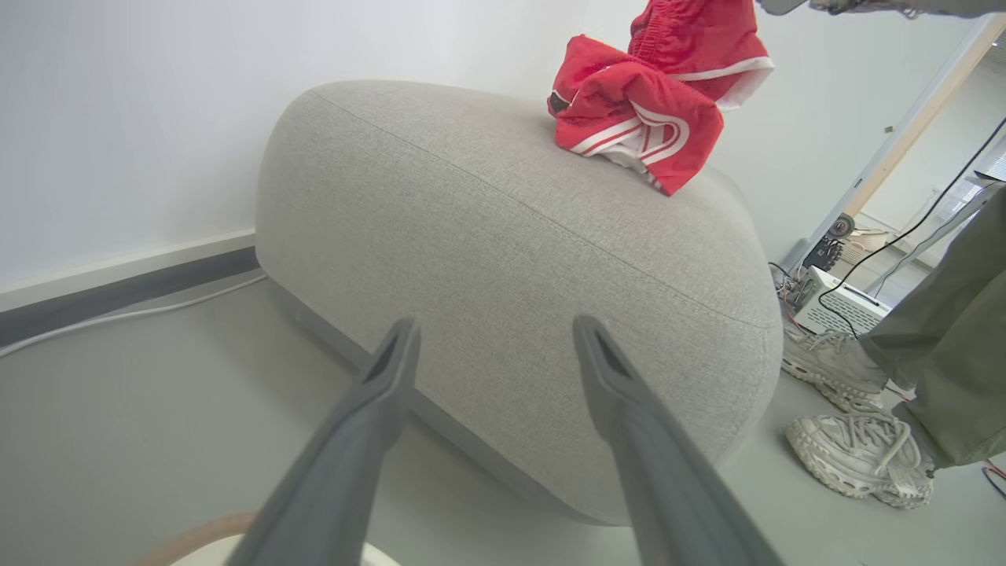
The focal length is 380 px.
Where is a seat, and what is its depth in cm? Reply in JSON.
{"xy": [472, 220], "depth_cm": 31.4}
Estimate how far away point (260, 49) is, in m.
0.472
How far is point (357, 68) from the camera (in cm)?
60.9
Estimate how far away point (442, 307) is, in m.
0.342
